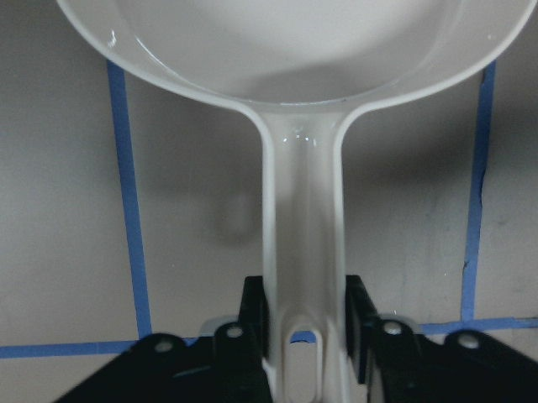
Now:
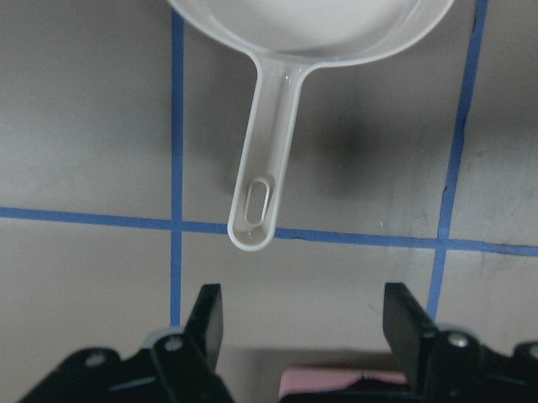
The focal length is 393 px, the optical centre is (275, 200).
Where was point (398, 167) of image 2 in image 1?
[408, 246]
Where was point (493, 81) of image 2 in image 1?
[511, 138]
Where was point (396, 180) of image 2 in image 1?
[408, 261]
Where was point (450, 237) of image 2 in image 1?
[475, 317]
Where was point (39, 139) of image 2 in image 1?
out of view
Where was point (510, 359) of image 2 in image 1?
on the gripper
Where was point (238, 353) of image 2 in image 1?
out of view
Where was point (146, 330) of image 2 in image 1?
out of view
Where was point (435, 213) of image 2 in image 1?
[455, 293]
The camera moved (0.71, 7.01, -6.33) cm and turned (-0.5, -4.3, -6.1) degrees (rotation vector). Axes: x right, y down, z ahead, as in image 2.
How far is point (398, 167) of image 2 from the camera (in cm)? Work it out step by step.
Same point in image 1: (408, 246)
Lens distortion: small
Corrected for the turn = (408, 246) rotated by (0.5, 4.3, 6.1) degrees = (436, 260)
Shift in y = 260 - 167 = 93 px
Pixels from centre = 260 - 200 = 60 px
Depth = (focal length · move down - pixels from centre · move ahead) / shift = (393 · 7.01 - 60 · (-6.33)) / 93 = (2754.93 - (-379.8)) / 93 = 3134.73 / 93 = 33.7 cm
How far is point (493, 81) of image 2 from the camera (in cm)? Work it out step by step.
Same point in image 1: (511, 138)
Lens distortion: small
Corrected for the turn = (511, 138) rotated by (0.5, 4.3, 6.1) degrees = (559, 160)
Shift in y = 160 - 81 = 79 px
Pixels from centre = 160 - 200 = -40 px
Depth = (focal length · move down - pixels from centre · move ahead) / shift = (393 · 7.01 - (-40) · (-6.33)) / 79 = (2754.93 - 253.2) / 79 = 2501.73 / 79 = 31.7 cm
